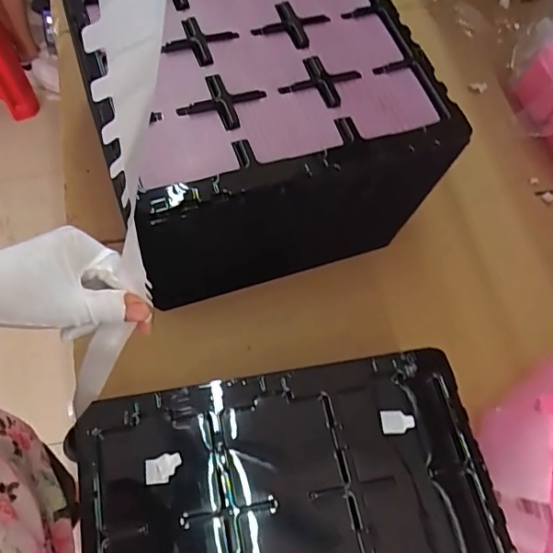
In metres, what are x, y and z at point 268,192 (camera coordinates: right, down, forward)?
(-0.008, -0.075, 0.456)

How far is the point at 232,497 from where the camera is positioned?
41.9cm

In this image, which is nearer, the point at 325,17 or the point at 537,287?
the point at 325,17

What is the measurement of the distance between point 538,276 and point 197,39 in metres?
0.64

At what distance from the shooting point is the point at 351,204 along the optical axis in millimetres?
545

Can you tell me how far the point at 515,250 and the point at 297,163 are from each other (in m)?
0.52

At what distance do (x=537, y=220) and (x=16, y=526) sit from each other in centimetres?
80.2

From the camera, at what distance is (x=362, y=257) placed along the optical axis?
2.741 ft

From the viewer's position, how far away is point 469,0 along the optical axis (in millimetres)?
1011

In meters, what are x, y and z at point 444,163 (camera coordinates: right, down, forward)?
(0.174, -0.119, 0.555)

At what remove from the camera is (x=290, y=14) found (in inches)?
22.35

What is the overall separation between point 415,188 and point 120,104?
0.45 m

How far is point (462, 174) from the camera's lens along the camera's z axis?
820 mm

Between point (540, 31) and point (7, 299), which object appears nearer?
point (7, 299)

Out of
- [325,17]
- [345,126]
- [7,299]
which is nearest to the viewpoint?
[7,299]

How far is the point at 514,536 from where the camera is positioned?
1.734ft

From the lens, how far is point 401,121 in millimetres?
518

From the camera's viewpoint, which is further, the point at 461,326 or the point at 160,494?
the point at 461,326

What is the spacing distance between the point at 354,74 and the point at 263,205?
188mm

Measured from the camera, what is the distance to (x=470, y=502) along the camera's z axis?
45.4 centimetres

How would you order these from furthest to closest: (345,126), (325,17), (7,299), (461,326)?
(461,326)
(325,17)
(345,126)
(7,299)

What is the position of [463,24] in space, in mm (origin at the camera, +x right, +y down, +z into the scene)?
(340, -464, 972)
